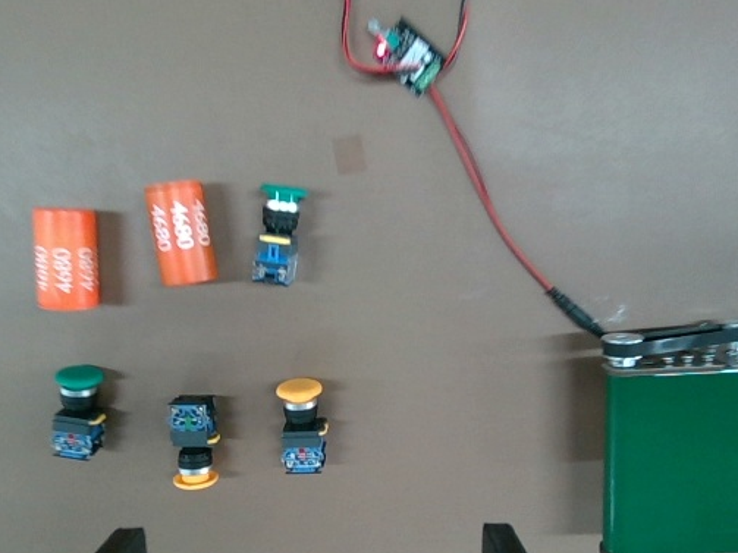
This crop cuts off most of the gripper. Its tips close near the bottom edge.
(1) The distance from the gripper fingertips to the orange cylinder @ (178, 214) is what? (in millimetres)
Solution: ~338 millimetres.
